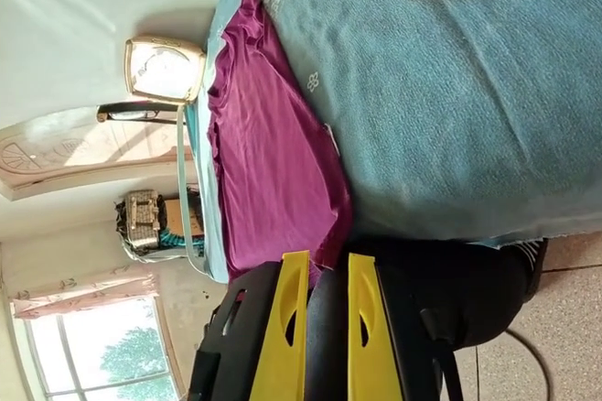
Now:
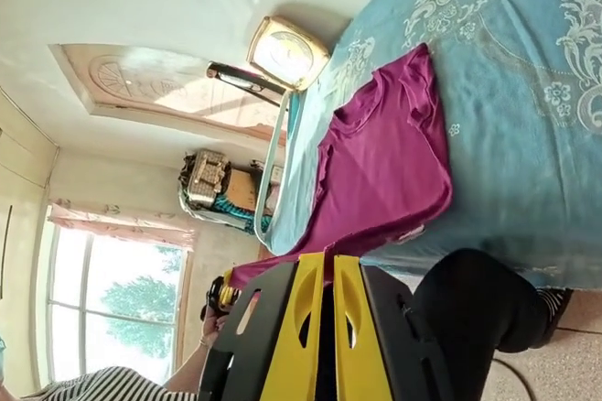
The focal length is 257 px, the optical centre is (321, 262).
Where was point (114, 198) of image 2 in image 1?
[66, 271]
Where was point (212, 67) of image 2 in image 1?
[101, 110]
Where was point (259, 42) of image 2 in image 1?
[131, 68]
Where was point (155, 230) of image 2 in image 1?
[116, 287]
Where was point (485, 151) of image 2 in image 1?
[353, 94]
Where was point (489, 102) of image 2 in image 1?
[345, 21]
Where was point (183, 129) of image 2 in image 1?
[103, 180]
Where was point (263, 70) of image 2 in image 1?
[148, 94]
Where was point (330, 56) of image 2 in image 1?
[206, 54]
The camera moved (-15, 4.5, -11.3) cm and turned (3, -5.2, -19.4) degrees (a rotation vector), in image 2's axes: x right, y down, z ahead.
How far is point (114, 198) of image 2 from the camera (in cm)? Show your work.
In image 1: (66, 271)
Lens distortion: too large to triangulate
Depth ≈ 269.3 cm
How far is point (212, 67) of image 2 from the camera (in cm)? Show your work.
In image 1: (101, 110)
Lens distortion: too large to triangulate
Depth ≈ 129.0 cm
